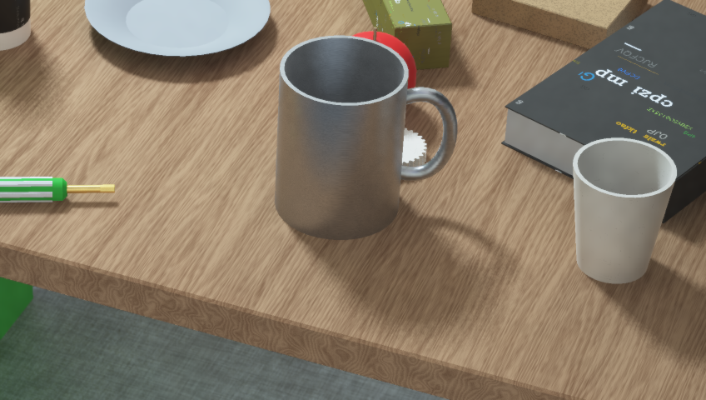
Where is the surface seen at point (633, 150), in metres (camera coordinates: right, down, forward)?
(0.189, -0.033, 1.713)

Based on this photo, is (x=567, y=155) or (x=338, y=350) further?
(x=567, y=155)

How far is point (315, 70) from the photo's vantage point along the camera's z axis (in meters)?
1.750

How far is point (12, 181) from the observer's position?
5.726 ft

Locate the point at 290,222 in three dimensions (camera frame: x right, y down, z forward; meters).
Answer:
(-0.042, 0.015, 1.744)

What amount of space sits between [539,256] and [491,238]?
3.7cm

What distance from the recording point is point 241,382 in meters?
2.990

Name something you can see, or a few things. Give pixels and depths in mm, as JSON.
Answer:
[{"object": "mug", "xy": [347, 142], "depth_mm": 1690}]

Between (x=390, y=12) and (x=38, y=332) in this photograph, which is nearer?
(x=390, y=12)

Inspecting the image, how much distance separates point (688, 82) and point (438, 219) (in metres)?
0.231

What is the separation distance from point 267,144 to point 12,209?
0.195 m

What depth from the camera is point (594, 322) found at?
1677 mm

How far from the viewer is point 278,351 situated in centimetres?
167.9

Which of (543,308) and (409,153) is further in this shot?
(409,153)

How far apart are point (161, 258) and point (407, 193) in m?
0.188

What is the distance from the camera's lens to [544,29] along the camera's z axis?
1.961 metres

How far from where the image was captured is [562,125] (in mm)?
1806

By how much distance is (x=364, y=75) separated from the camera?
1.754 m
